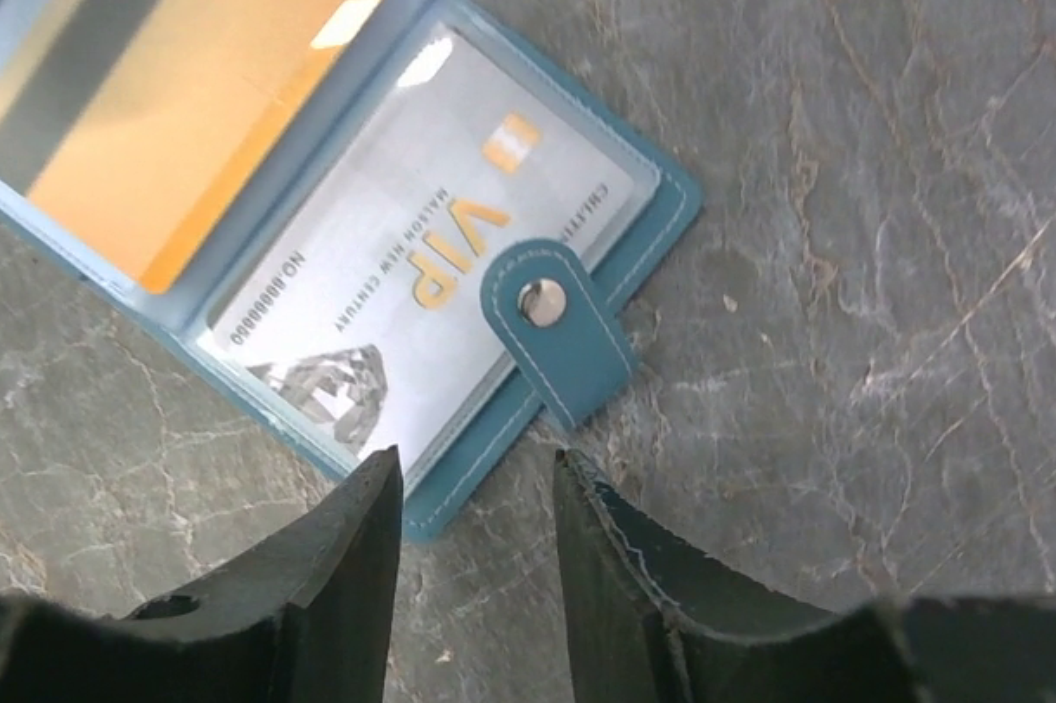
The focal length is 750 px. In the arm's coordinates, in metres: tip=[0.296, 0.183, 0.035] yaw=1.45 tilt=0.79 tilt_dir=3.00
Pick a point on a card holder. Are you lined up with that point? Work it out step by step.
Card holder: pixel (328, 229)
Going straight down, the gripper lands at: (476, 445)
Offset right in the image ≈ -0.032 m
Offset up in the image ≈ 0.048 m
Image right, in the arm's axes = (cos(yaw), sin(yaw)) = (cos(1.45), sin(1.45)) = (0.121, 0.993)
Image up, in the arm's axes = (-sin(yaw), cos(yaw)) = (-0.993, 0.121)
Move = offset right × image right + offset up × image up = -0.032 × (0.121, 0.993) + 0.048 × (-0.993, 0.121) = (-0.052, -0.026) m
Goal = tip + move = (0.296, 0.183) + (-0.052, -0.026) = (0.244, 0.157) m
Distance to move = √((-0.052)² + (-0.026)²) = 0.058 m
Lined up (within 0.02 m)? 0.058 ≥ 0.02, so no
